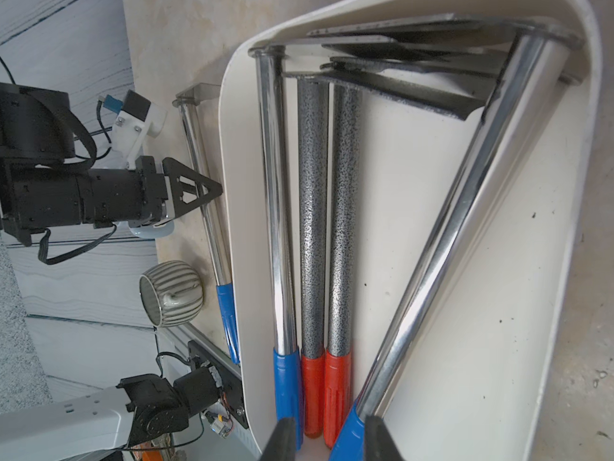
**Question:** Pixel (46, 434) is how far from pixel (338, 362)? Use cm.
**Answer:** I get 35.4 centimetres.

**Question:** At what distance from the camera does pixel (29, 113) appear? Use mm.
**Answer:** About 297 millimetres from the camera.

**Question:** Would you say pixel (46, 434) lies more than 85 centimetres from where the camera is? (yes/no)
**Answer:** No

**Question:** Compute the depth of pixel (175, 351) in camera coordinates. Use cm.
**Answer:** Pixel (175, 351) sits about 63.7 centimetres away.

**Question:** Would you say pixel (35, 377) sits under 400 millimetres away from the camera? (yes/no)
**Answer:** No

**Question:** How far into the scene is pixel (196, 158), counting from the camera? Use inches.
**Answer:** 17.0 inches or so.

